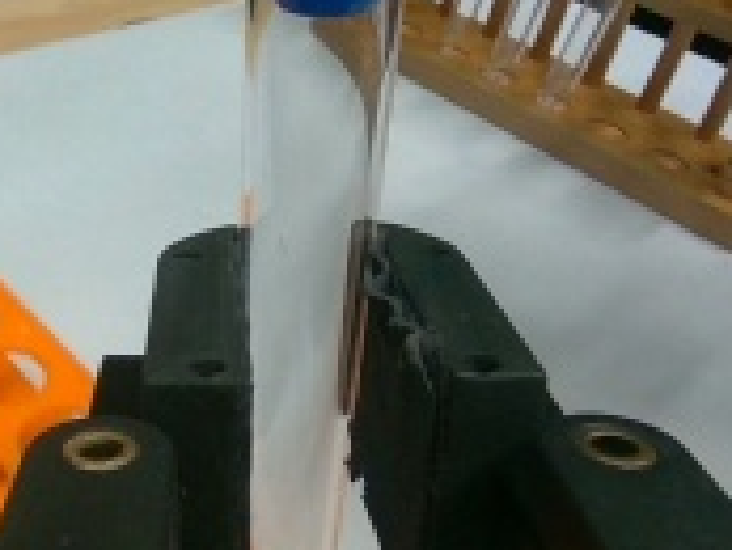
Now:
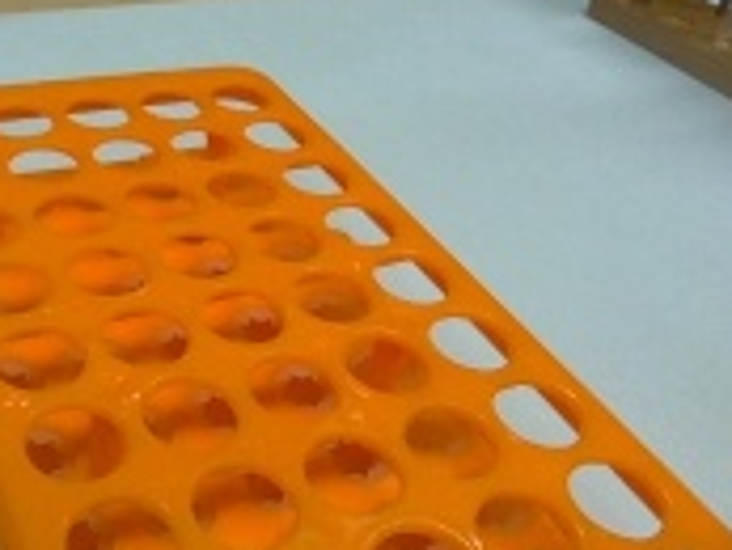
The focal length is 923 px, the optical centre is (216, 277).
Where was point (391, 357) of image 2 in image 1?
out of view
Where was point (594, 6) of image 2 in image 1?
hidden
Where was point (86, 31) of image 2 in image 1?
out of view
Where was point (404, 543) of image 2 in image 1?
out of view
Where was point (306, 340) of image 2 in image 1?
out of view
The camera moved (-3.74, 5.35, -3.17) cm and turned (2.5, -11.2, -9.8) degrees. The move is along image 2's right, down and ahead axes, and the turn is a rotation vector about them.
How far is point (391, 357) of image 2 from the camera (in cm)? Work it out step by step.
In image 1: out of view, so can't triangulate
Depth by eye ≈ 19.8 cm
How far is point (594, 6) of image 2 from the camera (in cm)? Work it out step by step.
In image 1: hidden, so can't triangulate
Depth by eye ≈ 51.3 cm
